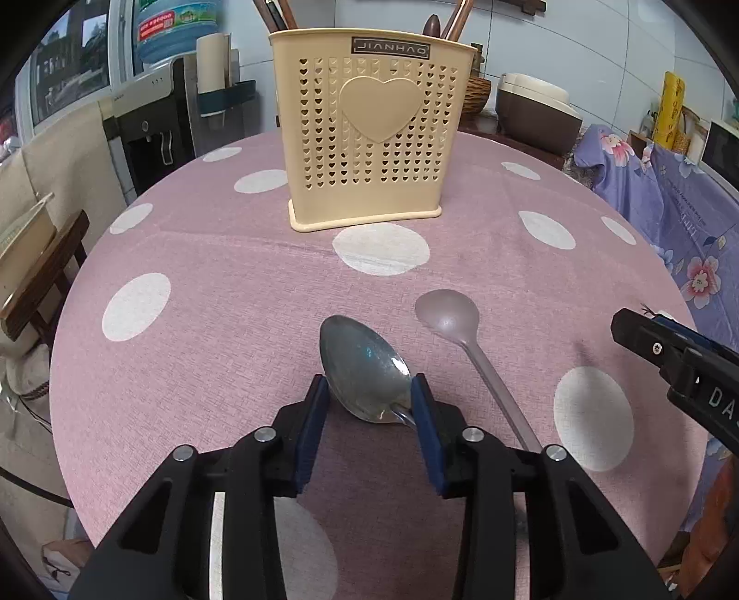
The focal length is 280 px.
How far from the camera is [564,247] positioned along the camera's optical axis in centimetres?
22.5

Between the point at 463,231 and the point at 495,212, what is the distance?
0.07 metres

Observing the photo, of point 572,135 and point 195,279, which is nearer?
point 195,279

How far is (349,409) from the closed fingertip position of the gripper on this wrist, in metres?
0.02

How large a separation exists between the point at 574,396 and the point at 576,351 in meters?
0.04

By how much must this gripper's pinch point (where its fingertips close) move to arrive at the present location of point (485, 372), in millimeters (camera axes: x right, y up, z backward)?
(60, 2, -5)

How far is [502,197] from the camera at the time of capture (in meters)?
0.28

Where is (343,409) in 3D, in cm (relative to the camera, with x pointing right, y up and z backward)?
(-1.2, -4.5, -12.2)

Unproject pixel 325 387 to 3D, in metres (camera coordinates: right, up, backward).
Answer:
(-0.018, -0.032, -0.113)

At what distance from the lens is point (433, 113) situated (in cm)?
16.3

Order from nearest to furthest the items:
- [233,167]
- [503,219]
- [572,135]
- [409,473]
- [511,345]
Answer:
[409,473] → [511,345] → [503,219] → [233,167] → [572,135]

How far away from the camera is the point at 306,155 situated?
16.8 cm

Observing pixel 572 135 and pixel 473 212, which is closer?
pixel 473 212

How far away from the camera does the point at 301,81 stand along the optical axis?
12.7cm

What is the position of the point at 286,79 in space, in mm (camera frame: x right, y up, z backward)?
(-50, 138, -123)

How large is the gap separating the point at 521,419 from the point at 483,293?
0.09 metres

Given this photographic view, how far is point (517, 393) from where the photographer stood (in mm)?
128

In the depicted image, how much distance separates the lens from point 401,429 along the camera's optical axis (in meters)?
0.12

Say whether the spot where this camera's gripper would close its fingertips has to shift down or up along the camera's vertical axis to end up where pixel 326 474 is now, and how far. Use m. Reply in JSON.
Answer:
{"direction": "down", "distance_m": 0.033}

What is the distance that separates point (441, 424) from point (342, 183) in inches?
6.90

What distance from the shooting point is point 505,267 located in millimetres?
195

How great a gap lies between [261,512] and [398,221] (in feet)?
0.72

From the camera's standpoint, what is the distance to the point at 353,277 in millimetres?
180

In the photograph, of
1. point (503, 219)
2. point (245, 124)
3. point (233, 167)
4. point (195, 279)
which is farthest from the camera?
point (245, 124)

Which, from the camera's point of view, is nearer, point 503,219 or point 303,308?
point 303,308

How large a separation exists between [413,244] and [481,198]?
131 mm

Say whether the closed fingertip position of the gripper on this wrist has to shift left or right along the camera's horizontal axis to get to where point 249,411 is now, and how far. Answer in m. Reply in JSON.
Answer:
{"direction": "left", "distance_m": 0.056}
